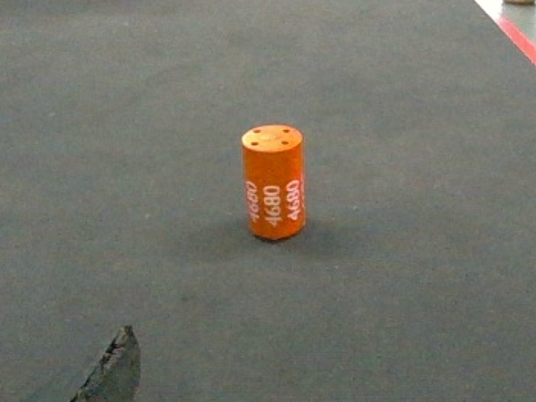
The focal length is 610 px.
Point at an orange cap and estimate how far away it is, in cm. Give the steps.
Pixel: (275, 181)
Opposite edges: (271, 124), (276, 240)
Size in the image = √((276 − 271)² + (240 − 124)²) = 116 px
Actual size ≈ 8.7 cm
Distance from the camera = focal length × actual size ÷ size in the image = 610 × 8.7 ÷ 116 = 45.8 cm
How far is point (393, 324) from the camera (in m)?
0.388
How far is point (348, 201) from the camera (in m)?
0.521
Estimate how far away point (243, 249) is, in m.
0.457
